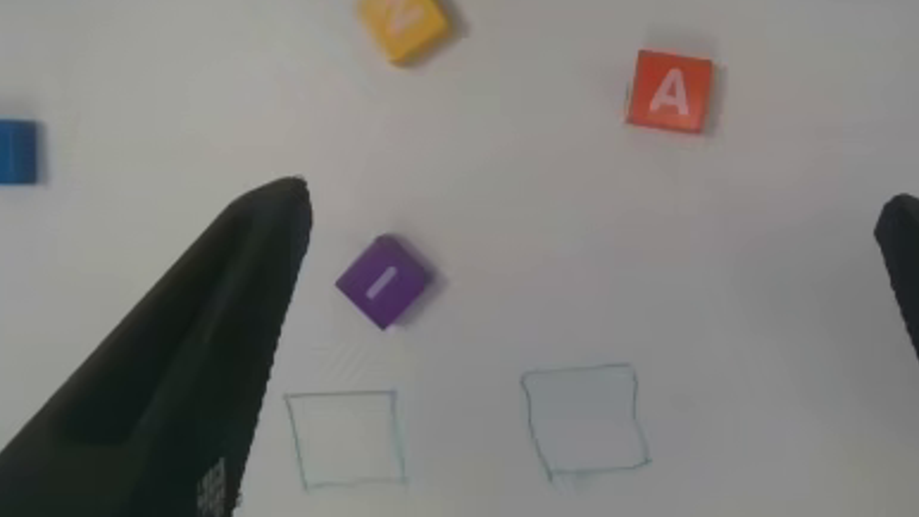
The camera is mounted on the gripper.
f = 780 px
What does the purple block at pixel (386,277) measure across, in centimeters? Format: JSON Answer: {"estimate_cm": 3.2}
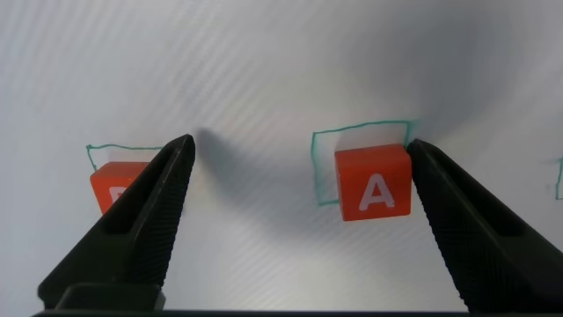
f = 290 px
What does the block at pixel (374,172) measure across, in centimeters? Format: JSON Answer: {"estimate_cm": 3.0}
